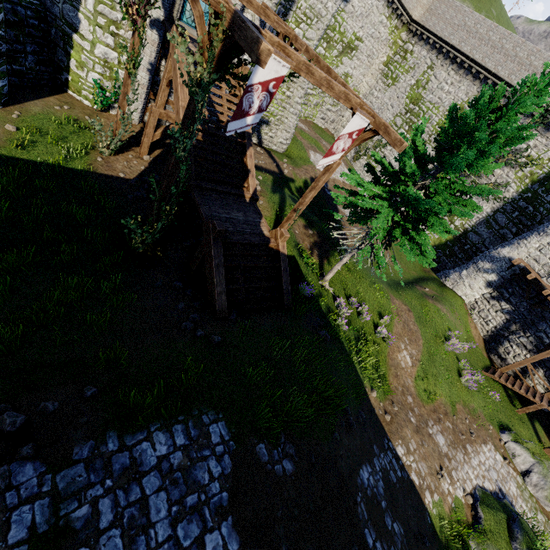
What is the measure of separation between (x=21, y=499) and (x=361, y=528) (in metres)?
6.93

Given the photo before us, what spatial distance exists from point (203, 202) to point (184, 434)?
7702 millimetres

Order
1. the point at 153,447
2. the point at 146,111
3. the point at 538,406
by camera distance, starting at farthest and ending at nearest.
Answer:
1. the point at 538,406
2. the point at 146,111
3. the point at 153,447

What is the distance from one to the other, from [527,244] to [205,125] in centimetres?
2414

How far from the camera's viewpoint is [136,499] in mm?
4062

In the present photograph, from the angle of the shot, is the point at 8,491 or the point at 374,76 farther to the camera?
the point at 374,76

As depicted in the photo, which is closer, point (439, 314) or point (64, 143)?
point (64, 143)

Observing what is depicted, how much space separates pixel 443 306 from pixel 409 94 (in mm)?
23818

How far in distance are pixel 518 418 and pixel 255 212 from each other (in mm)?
22139

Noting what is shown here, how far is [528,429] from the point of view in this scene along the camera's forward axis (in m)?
18.2

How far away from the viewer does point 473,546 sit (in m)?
10.4

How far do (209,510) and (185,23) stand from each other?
18.1 metres

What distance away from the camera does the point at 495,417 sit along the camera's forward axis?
17312mm

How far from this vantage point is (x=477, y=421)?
15844mm

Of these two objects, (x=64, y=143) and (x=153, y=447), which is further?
(x=64, y=143)

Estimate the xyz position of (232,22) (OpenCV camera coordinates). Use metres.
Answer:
(-0.82, -4.87, 5.31)

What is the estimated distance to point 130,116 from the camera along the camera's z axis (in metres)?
11.6

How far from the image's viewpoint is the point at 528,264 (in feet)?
68.3

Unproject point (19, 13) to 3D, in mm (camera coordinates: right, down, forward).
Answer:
(-10321, -10564, 11102)

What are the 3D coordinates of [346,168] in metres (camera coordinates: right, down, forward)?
(7.99, -11.91, 30.61)

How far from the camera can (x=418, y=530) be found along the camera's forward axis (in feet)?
29.0

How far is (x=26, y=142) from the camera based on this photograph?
10.3 meters

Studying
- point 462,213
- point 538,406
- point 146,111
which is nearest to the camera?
point 462,213
